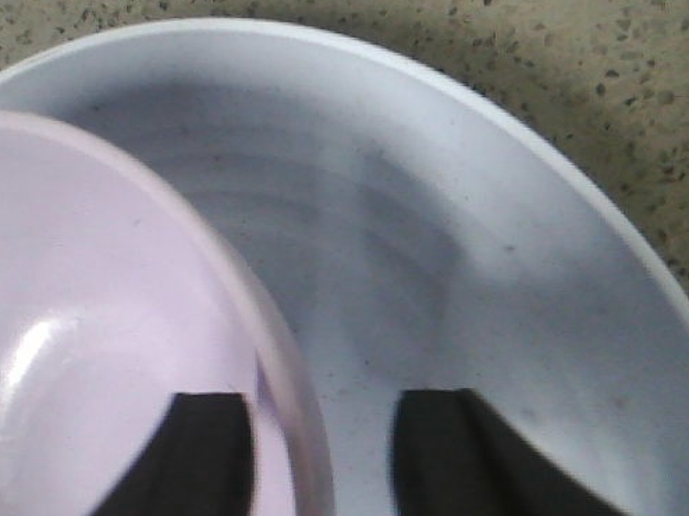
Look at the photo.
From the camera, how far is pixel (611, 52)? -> Pixel (611, 52) sits about 152 millimeters away.
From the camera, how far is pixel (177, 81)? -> Pixel (177, 81) sits about 149 millimeters away.
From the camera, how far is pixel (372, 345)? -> Pixel (372, 345) sits about 153 millimeters away.
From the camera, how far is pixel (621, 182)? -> Pixel (621, 182) sits about 149 millimeters away.
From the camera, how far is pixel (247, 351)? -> Pixel (247, 351) sits about 137 millimeters away.
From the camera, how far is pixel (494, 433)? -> Pixel (494, 433) sits about 96 millimeters away.
